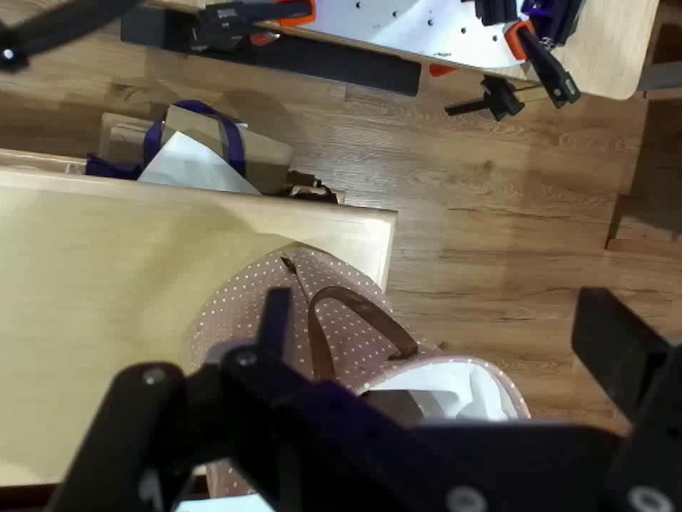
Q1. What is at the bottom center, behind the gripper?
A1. It is a pink bag with white polka dots and a brown handle.

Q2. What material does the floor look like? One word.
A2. Wood

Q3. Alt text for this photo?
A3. A robot gripper's view of a polka-dot bag by a light wooden table, with black and orange clamps on another table nearby.

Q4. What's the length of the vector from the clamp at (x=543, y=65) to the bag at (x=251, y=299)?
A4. around 0.48 metres

